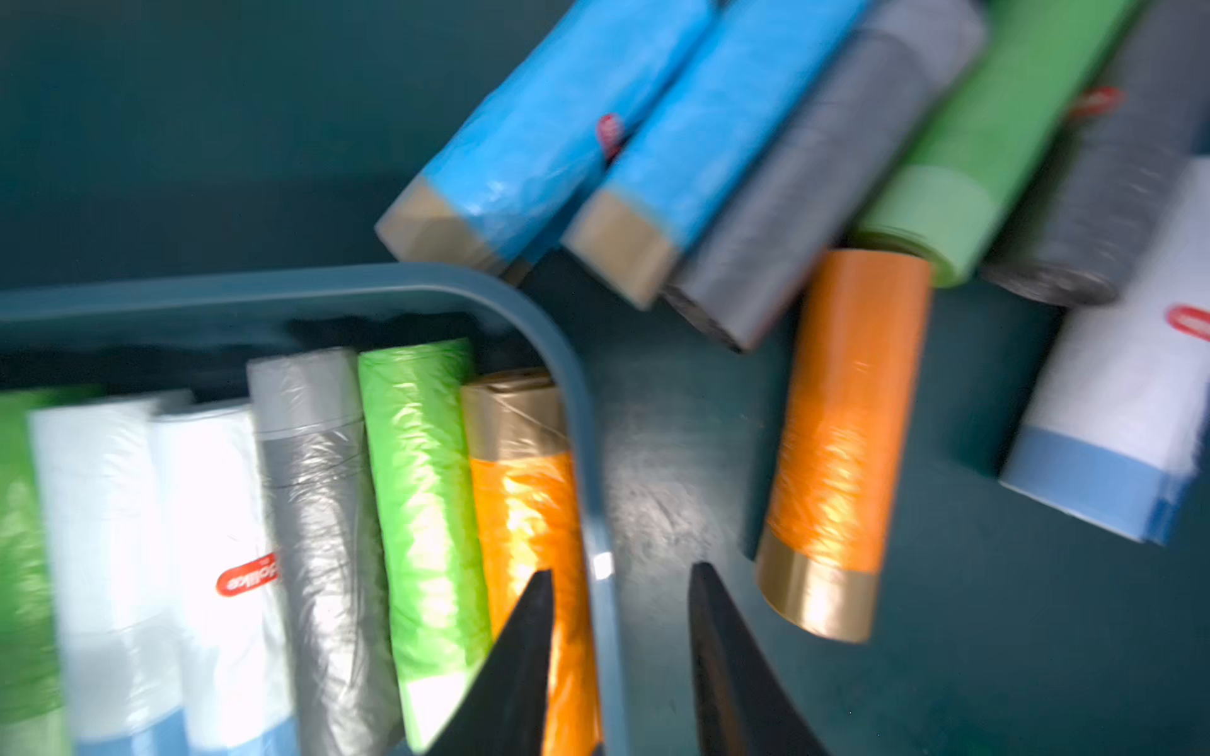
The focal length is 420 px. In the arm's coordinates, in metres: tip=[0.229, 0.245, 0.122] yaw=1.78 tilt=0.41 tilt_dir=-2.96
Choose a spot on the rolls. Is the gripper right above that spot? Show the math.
Rolls: pixel (525, 510)
Spot straight below the gripper: (610, 459)
Offset right in the picture ≈ -0.034 m
Offset up in the picture ≈ -0.006 m
Picture right, in the arm's axes = (cos(yaw), sin(yaw)) = (cos(1.78), sin(1.78)) = (-0.208, 0.978)
Picture up, in the arm's axes = (-sin(yaw), cos(yaw)) = (-0.978, -0.208)
Move = offset right * picture right + offset up * picture up = -0.034 * (-0.208, 0.978) + (-0.006) * (-0.978, -0.208) = (0.013, -0.032) m
Target = tip + move = (0.229, 0.245) + (0.013, -0.032) = (0.242, 0.213) m
Distance to move = sqrt(0.013^2 + (-0.032)^2) = 0.035 m
Lined up (within 0.02 m)? 0.035 >= 0.02, so no
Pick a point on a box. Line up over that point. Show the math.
Box: pixel (261, 288)
Spot straight below the gripper: (610, 459)
Offset right in the picture ≈ -0.110 m
Offset up in the picture ≈ 0.068 m
Picture right, in the arm's axes = (cos(yaw), sin(yaw)) = (cos(1.78), sin(1.78)) = (-0.208, 0.978)
Picture up, in the arm's axes = (-sin(yaw), cos(yaw)) = (-0.978, -0.208)
Move = offset right * picture right + offset up * picture up = -0.110 * (-0.208, 0.978) + 0.068 * (-0.978, -0.208) = (-0.044, -0.122) m
Target = tip + move = (0.229, 0.245) + (-0.044, -0.122) = (0.185, 0.123) m
Distance to move = sqrt((-0.044)^2 + (-0.122)^2) = 0.130 m
Already lined up (within 0.02 m)? 0.130 >= 0.02, so no
